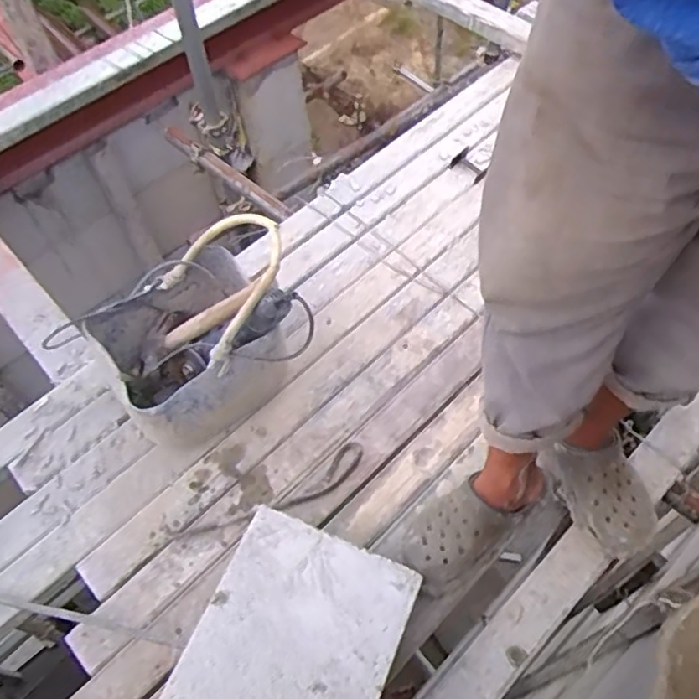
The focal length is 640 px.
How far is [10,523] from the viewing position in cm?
112.8

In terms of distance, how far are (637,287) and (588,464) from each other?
434 mm

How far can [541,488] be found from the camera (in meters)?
1.029

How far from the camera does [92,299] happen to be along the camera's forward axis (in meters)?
2.662

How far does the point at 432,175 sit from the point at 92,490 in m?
1.021

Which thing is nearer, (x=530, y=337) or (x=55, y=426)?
(x=530, y=337)

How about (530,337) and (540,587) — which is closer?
(530,337)

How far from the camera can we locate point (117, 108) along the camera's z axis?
208.8 centimetres

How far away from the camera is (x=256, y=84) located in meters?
2.436

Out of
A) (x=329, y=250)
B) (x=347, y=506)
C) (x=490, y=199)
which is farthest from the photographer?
(x=329, y=250)

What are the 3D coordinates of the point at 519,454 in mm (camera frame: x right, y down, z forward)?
(247, 153, 930)

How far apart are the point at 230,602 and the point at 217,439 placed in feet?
1.133

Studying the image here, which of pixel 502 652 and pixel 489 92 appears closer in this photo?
pixel 502 652

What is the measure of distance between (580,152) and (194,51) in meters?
1.495

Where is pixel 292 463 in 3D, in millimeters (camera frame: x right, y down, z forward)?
(-103, 206, 1147)

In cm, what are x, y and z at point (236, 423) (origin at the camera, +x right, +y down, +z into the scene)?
(-21.1, 13.9, 119.4)

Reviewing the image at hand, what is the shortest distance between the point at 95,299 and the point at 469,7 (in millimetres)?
1817

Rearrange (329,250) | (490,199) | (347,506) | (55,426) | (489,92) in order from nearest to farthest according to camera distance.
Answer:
(490,199) < (347,506) < (55,426) < (329,250) < (489,92)

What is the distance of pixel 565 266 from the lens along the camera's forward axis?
2.077 ft

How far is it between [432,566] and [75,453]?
0.687 m

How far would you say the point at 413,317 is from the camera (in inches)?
51.42

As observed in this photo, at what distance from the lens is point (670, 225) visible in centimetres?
56.1

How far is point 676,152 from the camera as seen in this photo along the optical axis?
0.509 meters
